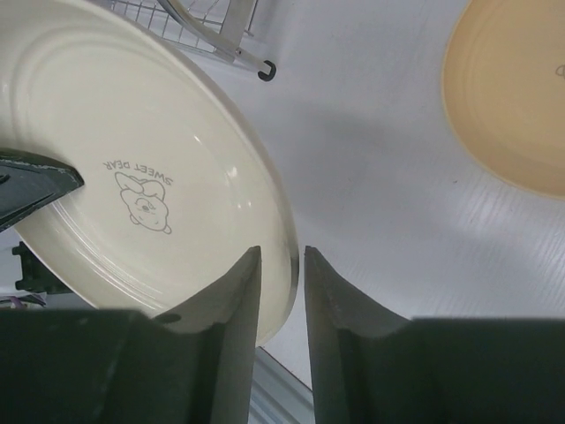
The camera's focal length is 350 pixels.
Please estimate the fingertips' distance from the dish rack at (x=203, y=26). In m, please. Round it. 0.27 meters
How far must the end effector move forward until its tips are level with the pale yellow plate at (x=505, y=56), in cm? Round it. 19 centimeters
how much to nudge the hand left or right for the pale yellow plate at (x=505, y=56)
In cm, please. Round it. 18 centimeters right
